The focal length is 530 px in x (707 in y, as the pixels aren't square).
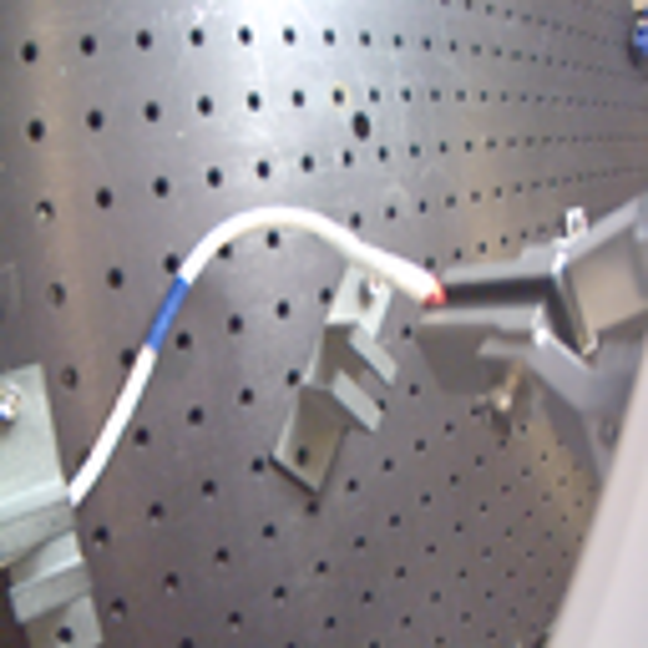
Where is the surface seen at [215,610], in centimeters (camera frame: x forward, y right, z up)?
(22.0, -5.0, -9.4)

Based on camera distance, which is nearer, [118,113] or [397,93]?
[118,113]

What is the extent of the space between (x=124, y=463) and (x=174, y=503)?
0.084 ft

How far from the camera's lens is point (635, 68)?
1.614ft

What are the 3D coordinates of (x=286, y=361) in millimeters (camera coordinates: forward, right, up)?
(242, -19, -12)

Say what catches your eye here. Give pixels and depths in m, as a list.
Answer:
- fixture [341,382]: 0.224 m

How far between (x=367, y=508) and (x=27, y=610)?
171 mm

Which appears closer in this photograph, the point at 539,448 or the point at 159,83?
the point at 159,83

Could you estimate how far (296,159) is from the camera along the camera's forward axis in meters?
0.245

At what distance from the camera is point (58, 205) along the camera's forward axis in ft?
0.601

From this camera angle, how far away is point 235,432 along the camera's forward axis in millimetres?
227

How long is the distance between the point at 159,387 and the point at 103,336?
28mm

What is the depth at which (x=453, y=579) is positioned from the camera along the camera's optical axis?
1.015 feet

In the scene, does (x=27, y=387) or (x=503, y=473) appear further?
(x=503, y=473)

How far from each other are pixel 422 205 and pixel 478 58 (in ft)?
0.318

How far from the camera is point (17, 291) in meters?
0.170

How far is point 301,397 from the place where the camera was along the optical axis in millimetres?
244

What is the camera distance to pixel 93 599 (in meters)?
0.190
